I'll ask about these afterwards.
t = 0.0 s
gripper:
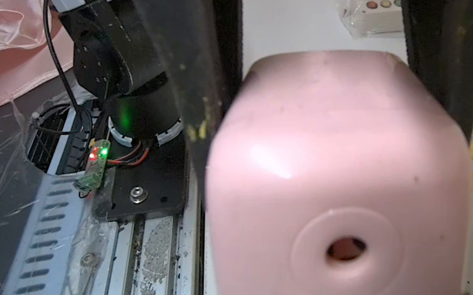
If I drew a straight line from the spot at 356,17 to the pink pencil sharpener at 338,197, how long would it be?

The distance is about 0.490 m.

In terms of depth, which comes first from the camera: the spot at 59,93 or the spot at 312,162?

Going with the spot at 312,162.

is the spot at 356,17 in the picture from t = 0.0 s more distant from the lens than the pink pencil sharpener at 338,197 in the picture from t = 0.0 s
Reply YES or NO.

YES

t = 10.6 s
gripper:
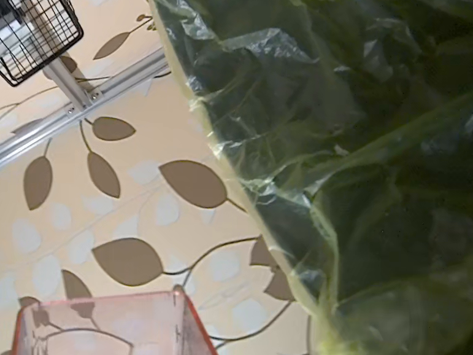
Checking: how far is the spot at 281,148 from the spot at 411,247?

approx 0.057 m

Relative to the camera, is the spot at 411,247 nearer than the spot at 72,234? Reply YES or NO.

YES

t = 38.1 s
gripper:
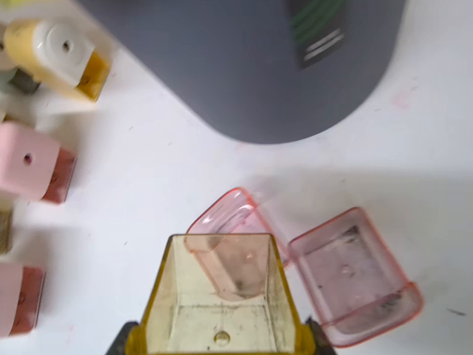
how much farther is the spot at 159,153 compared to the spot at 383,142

Close to 0.061 m.

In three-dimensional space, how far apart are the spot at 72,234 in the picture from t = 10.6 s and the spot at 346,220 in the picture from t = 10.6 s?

Straight line: 0.798 m.

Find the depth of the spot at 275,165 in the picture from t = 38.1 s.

Maybe 0.244 m.

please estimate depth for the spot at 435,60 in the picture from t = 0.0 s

Roughly 0.093 m from the viewpoint.

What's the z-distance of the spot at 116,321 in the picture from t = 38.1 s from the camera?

It's 0.249 m away.

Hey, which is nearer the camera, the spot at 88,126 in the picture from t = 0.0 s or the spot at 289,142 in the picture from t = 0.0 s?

The spot at 289,142 in the picture from t = 0.0 s, it seems.

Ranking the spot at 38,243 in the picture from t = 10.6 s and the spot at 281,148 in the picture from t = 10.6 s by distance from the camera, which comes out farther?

The spot at 38,243 in the picture from t = 10.6 s is further away.

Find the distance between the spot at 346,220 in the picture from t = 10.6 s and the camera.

Roughly 0.164 m.

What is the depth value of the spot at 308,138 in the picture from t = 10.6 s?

Close to 0.180 m.

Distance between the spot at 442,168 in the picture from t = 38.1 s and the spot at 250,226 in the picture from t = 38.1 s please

About 0.131 m.

